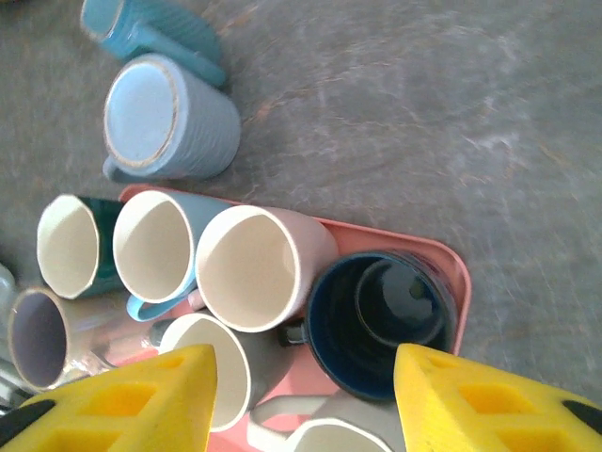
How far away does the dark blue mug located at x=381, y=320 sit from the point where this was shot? about 29.4 centimeters
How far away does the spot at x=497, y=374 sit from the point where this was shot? about 7.2 centimeters
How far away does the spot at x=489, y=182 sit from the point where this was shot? about 26.9 centimeters
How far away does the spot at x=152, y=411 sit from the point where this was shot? about 6.0 centimeters
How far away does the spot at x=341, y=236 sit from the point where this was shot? about 31.4 centimeters
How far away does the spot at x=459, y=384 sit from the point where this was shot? about 6.9 centimeters
